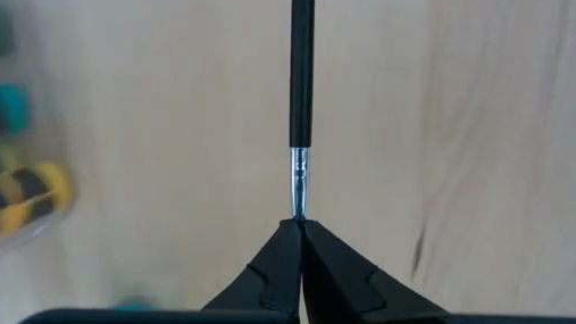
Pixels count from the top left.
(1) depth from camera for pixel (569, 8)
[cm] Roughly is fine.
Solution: 14 cm
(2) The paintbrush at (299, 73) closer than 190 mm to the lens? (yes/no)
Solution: yes
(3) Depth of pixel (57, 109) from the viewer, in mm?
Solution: 225 mm
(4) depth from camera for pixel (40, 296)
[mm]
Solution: 278 mm
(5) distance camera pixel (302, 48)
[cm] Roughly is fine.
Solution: 10 cm
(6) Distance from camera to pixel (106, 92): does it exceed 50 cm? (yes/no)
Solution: no
